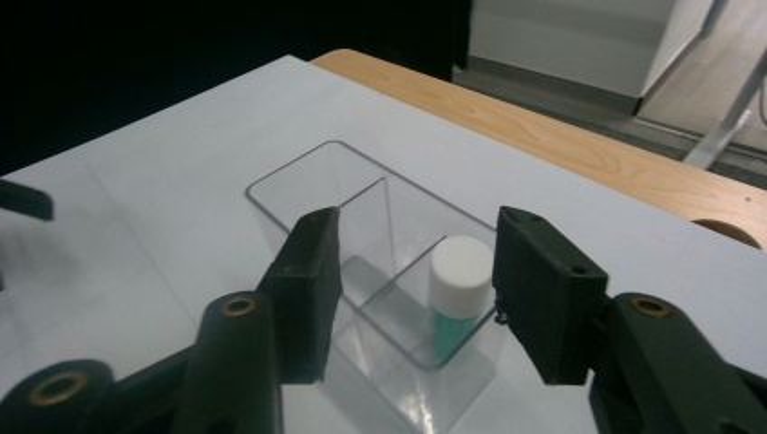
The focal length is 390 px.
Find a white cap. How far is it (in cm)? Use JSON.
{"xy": [462, 255], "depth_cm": 16.0}
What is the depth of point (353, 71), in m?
0.564
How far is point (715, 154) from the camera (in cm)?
122.0
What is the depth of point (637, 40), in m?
1.349
